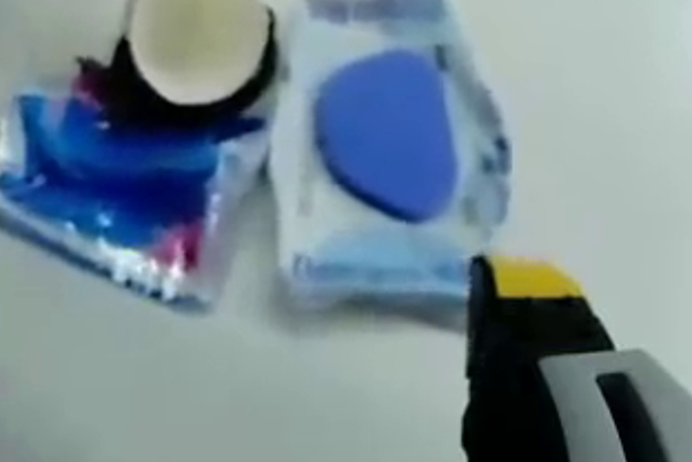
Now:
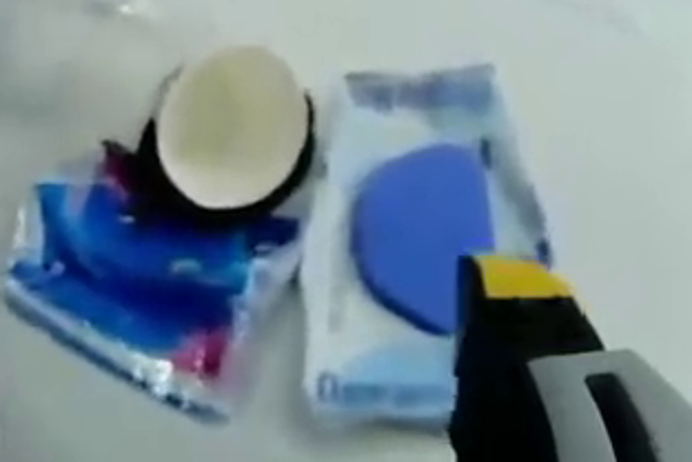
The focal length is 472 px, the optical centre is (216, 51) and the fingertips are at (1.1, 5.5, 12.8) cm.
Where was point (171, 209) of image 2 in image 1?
[145, 114]
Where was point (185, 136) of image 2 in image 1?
[156, 36]
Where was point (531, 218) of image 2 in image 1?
[487, 118]
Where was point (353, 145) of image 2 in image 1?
[313, 52]
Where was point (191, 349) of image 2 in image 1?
[169, 241]
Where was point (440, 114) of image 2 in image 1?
[394, 24]
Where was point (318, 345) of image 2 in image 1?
[290, 228]
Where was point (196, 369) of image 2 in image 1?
[175, 261]
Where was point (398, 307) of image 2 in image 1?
[363, 194]
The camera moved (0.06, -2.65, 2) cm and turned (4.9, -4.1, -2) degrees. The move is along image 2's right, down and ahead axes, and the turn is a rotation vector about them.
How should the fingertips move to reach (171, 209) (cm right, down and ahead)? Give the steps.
Same point in image 1: (145, 114)
Lens distortion: too large to triangulate
Depth by eye ≈ 23.8 cm
Right of the camera ≈ -2.4 cm
Down from the camera ≈ 8.3 cm
Offset = (right, down, depth) - fingertips = (-2.4, 8.3, 23.8) - (1.1, 5.5, 12.8) = (-3.5, 2.8, 11.0) cm
Between the fingers? no
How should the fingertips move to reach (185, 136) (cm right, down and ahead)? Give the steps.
Same point in image 1: (156, 36)
Lens distortion: small
Without the rotation = (156, 36) rotated by (-4.9, 4.1, 2) degrees = (190, 75)
Disparity in y = 75 - 136 = -61 px
Pixels from centre = 75 - 51 = 24 px
Depth = (focal length · move down - pixels from centre · move ahead) / disparity = (472 · (-2.65) - 24 · 2) / (-61) = (-1250.8 - 48) / (-61) = -1298.8 / (-61) = 21.3 cm
Right of the camera = (x - centre x) · depth / focal length = (185 - 216) · 21.3 / 472 = -1.4 cm
Down from the camera = (y - centre y) · depth / focal length = (136 - 51) · 21.3 / 472 = 3.8 cm
Offset = (right, down, depth) - fingertips = (-1.4, 3.8, 21.3) - (1.1, 5.5, 12.8) = (-2.5, -1.7, 8.5) cm
Between the fingers? no
